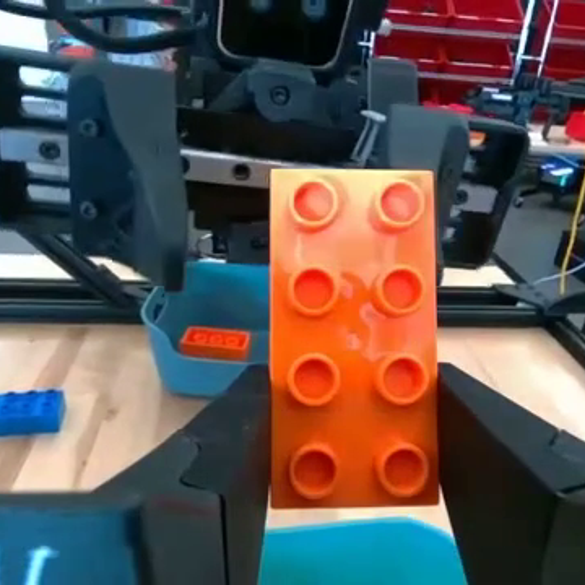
Tell me if the block is wider than 0.06m. Return a boolean.
False

The block — real length?
About 0.063m.

Please tell me the depth of the block as seen from the camera.
About 0.100m.

